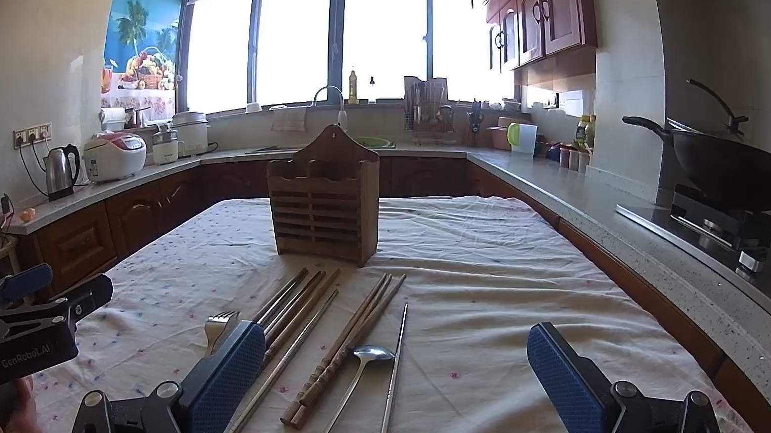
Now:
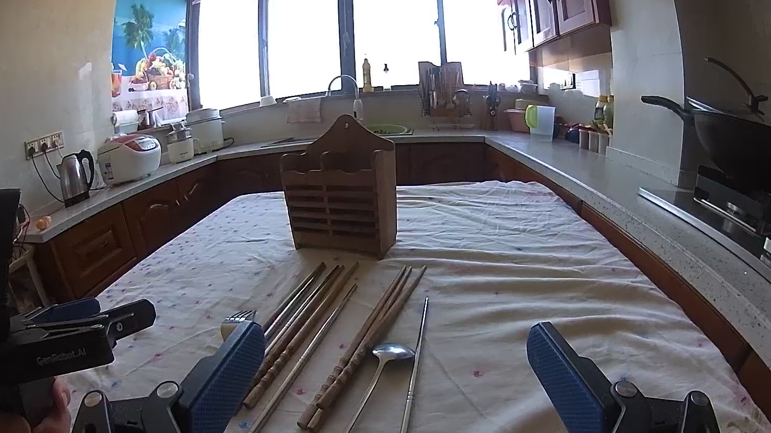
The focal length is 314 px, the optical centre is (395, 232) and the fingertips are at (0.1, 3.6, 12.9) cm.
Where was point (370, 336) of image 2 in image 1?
[351, 338]
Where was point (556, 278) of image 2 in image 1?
[532, 289]
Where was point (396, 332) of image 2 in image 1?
[376, 335]
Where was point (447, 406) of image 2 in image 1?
[426, 405]
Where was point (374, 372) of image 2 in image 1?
[355, 372]
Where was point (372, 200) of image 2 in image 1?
[355, 209]
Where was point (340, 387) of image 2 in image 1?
[322, 385]
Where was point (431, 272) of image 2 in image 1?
[411, 280]
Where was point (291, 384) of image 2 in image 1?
[274, 382]
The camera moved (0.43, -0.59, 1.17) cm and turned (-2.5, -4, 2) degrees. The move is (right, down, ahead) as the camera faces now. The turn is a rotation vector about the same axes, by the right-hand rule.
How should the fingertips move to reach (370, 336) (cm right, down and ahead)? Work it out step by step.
In image 1: (351, 338)
Lens distortion: too large to triangulate
Depth by eye ≈ 25.4 cm
Right of the camera ≈ -2.1 cm
Down from the camera ≈ 8.8 cm
From the fingertips = (right, down, depth) - fingertips = (-2.1, 8.8, 25.4) - (0.1, 3.6, 12.9) = (-2.2, 5.2, 12.5) cm
Would the fingertips close on that exact spot? no
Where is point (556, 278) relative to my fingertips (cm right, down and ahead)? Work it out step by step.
In image 1: (532, 289)
Lens distortion: too large to triangulate
Depth by eye ≈ 32.0 cm
Right of the camera ≈ 18.3 cm
Down from the camera ≈ 5.2 cm
From the fingertips = (right, down, depth) - fingertips = (18.3, 5.2, 32.0) - (0.1, 3.6, 12.9) = (18.2, 1.6, 19.1) cm
Would the fingertips close on that exact spot? no
